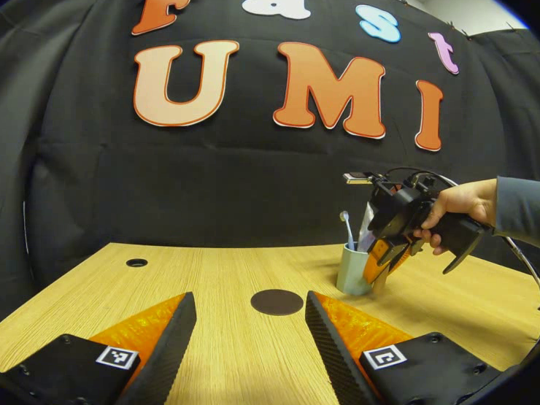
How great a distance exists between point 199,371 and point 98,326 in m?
0.19

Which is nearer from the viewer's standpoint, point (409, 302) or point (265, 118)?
point (409, 302)

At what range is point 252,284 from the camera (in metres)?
0.49

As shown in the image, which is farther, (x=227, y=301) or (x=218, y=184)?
(x=218, y=184)

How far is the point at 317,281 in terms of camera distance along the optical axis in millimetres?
514

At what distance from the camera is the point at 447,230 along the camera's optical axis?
276mm

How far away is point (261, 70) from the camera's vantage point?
592 mm

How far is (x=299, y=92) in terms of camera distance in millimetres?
627

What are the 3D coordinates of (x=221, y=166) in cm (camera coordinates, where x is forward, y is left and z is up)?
(64.5, 13.7, 11.8)

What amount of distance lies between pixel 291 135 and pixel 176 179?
0.37m

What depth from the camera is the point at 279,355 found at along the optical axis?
0.26 meters

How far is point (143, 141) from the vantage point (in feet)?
1.92

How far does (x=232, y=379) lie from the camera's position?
20.6 cm

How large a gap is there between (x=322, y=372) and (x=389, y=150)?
75.8 centimetres

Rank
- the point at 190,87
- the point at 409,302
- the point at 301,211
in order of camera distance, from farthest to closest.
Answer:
1. the point at 301,211
2. the point at 190,87
3. the point at 409,302

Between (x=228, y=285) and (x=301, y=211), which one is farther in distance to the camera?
(x=301, y=211)

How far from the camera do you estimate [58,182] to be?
443 mm

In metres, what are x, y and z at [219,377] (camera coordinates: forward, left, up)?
(0.206, 0.056, -0.247)

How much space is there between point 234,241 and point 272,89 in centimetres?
53.8

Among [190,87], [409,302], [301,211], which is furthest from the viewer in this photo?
[301,211]

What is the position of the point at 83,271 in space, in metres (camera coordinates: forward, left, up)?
(0.414, 0.453, -0.196)

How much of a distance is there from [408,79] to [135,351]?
1055 mm

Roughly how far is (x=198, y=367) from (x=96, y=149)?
700 millimetres
